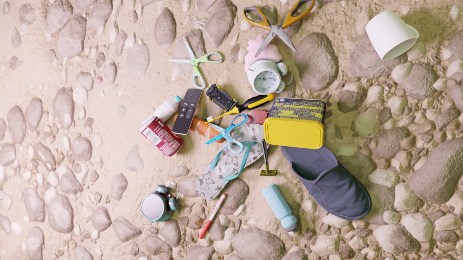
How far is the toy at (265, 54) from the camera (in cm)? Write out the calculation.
Edge pixels: (244, 69), (282, 56)
True size across the view ≈ 10.5 cm
Apparent size = √((282 − 244)² + (69 − 56)²) = 40 px
Focal length ≈ 330 px
Depth = focal length × true size / apparent size = 330 × 10.5 / 40 = 86.6 cm
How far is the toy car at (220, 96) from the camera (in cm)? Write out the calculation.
Edge pixels: (208, 88), (233, 108)
True size across the view ≈ 8.8 cm
Apparent size = √((233 − 208)² + (108 − 88)²) = 32 px
Depth = focal length × true size / apparent size = 330 × 8.8 / 32 = 90.8 cm
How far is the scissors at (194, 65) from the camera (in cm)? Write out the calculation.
Edge pixels: (182, 37), (222, 62)
True size across the view ≈ 13.5 cm
Apparent size = √((222 − 182)² + (62 − 37)²) = 47 px
Depth = focal length × true size / apparent size = 330 × 13.5 / 47 = 94.8 cm
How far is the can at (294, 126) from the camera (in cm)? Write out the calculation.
Edge pixels: (263, 123), (323, 123)
True size across the view ≈ 14.4 cm
Apparent size = 323 − 263 = 60 px
Depth = focal length × true size / apparent size = 330 × 14.4 / 60 = 79.2 cm
